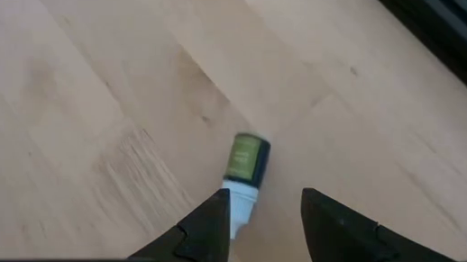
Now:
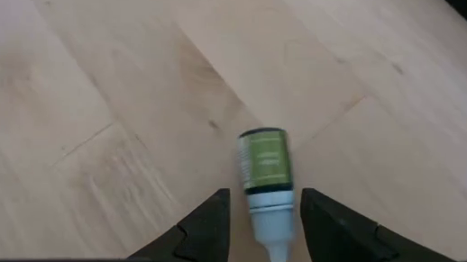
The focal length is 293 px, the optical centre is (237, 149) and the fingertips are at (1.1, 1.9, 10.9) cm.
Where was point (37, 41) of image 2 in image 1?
[59, 53]
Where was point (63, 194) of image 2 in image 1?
[86, 176]
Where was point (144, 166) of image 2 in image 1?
[150, 153]
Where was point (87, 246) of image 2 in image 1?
[108, 217]
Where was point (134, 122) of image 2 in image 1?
[142, 118]
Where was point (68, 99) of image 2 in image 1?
[86, 100]
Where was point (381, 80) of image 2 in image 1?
[340, 81]
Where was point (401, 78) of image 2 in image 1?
[356, 80]
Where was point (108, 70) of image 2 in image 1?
[119, 76]
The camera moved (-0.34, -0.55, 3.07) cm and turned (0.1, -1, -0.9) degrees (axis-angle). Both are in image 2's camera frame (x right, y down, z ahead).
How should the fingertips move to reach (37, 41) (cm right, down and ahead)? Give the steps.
In image 1: (59, 53)
Lens distortion: small
Without the rotation = (59, 53) rotated by (-0.1, 1, 0.9) degrees = (68, 52)
Shift in x = 68 - 37 = 31 px
Pixels from centre = 68 - 237 = -169 px
Depth = (focal length * move right - pixels from centre * move ahead) / shift = (293 * (-0.34) - (-169) * 3.07) / 31 = (-99.62 - (-518.83)) / 31 = 419.21 / 31 = 13.5 cm
Right of the camera ~ -9.3 cm
Down from the camera ~ -5.1 cm
Offset = (right, down, depth) - fingertips = (-9.3, -5.1, 13.5) - (1.1, 1.9, 10.9) = (-10.4, -7.0, 2.6) cm
Would the fingertips close on that exact spot? no
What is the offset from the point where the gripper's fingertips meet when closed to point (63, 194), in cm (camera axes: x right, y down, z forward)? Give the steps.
In image 1: (86, 176)
Lens distortion: small
Without the rotation = (86, 176) rotated by (-0.1, 1, 0.9) degrees = (92, 174)
Shift in x = 92 - 63 = 29 px
Pixels from centre = 92 - 237 = -145 px
Depth = (focal length * move right - pixels from centre * move ahead) / shift = (293 * (-0.34) - (-145) * 3.07) / 29 = (-99.62 - (-445.15)) / 29 = 345.53 / 29 = 11.9 cm
Right of the camera = (x - centre x) * depth / focal length = (63 - 237) * 11.9 / 293 = -7.1 cm
Down from the camera = (y - centre y) * depth / focal length = (194 - 149) * 11.9 / 293 = 1.8 cm
Offset = (right, down, depth) - fingertips = (-7.1, 1.8, 11.9) - (1.1, 1.9, 10.9) = (-8.2, -0.1, 1.0) cm
Would the fingertips close on that exact spot? no
